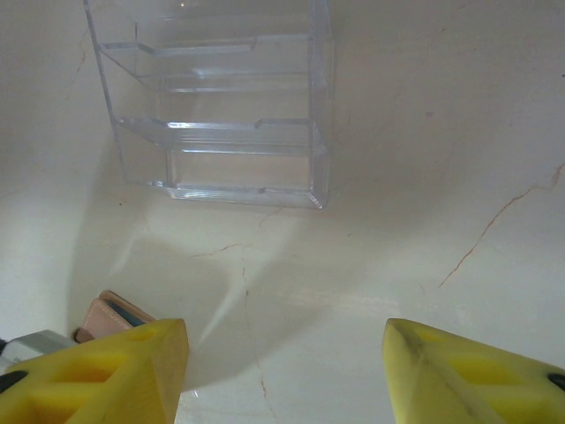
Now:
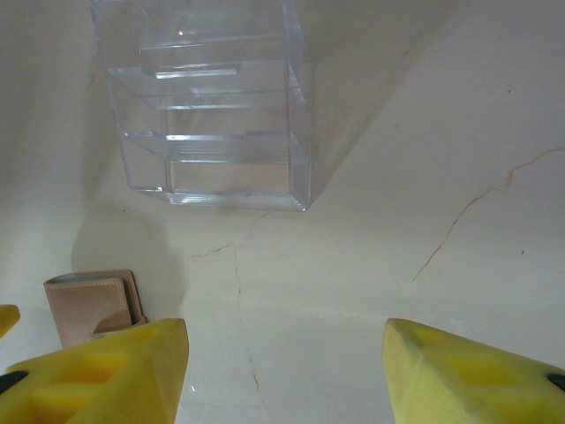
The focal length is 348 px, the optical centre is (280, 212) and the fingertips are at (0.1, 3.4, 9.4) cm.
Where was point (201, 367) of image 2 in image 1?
[204, 372]
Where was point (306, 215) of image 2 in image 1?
[323, 212]
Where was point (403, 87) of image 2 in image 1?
[438, 70]
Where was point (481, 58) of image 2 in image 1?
[531, 36]
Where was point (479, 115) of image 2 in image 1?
[525, 103]
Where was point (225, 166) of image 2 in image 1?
[234, 157]
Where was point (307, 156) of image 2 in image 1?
[326, 147]
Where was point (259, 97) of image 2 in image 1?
[274, 79]
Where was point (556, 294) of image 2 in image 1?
out of view
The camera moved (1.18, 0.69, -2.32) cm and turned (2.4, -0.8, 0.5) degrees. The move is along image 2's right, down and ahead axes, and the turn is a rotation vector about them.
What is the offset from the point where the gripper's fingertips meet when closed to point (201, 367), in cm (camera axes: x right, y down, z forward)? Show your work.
Match in image 1: (204, 372)
Lens distortion: small
Without the rotation = (204, 372) rotated by (-2.4, 0.8, -0.5) degrees = (209, 390)
Shift in y = 390 - 367 = 23 px
Pixels from centre = 390 - 212 = 178 px
Depth = (focal length * move down - pixels from centre * move ahead) / shift = (348 * 0.69 - 178 * (-2.32)) / 23 = (240.12 - (-412.96)) / 23 = 653.08 / 23 = 28.4 cm
Right of the camera ≈ -6.6 cm
Down from the camera ≈ 12.8 cm
Offset = (right, down, depth) - fingertips = (-6.6, 12.8, 28.4) - (0.1, 3.4, 9.4) = (-6.7, 9.4, 19.0) cm
Would the fingertips close on that exact spot? no
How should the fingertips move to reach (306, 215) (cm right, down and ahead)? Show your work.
Match in image 1: (323, 212)
Lens distortion: small
Without the rotation = (323, 212) rotated by (-2.4, 0.8, -0.5) degrees = (328, 226)
Shift in x = 328 - 306 = 22 px
Pixels from centre = 328 - 280 = 48 px
Depth = (focal length * move right - pixels from centre * move ahead) / shift = (348 * 1.18 - 48 * (-2.32)) / 22 = (410.64 - (-111.36)) / 22 = 522 / 22 = 23.7 cm
Right of the camera = (x - centre x) * depth / focal length = (306 - 280) * 23.7 / 348 = 1.8 cm
Down from the camera = (y - centre y) * depth / focal length = (215 - 212) * 23.7 / 348 = 0.2 cm
Offset = (right, down, depth) - fingertips = (1.8, 0.2, 23.7) - (0.1, 3.4, 9.4) = (1.7, -3.2, 14.3) cm
Would the fingertips close on that exact spot? no
